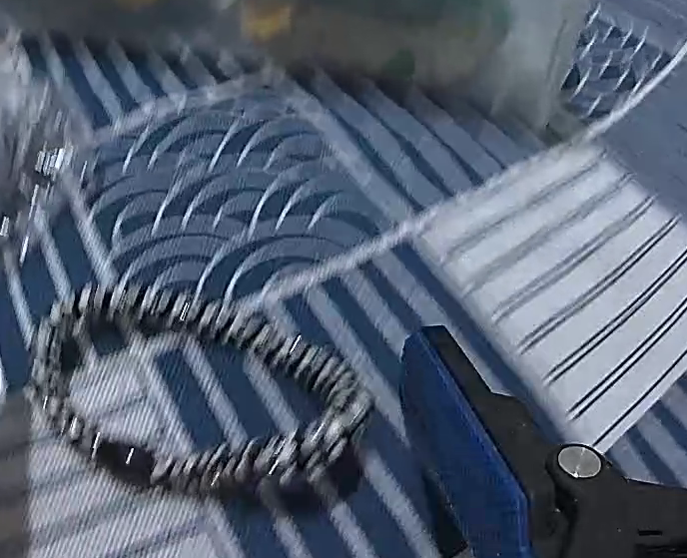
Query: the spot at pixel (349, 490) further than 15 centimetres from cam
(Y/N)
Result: N.
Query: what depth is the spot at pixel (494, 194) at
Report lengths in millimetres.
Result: 160 millimetres.
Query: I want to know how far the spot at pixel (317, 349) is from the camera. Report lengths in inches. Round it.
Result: 5 inches.
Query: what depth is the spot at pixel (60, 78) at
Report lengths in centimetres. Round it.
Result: 17 centimetres.
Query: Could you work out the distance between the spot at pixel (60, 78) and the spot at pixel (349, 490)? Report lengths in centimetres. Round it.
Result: 15 centimetres.
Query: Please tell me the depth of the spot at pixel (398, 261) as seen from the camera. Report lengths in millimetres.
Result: 145 millimetres.
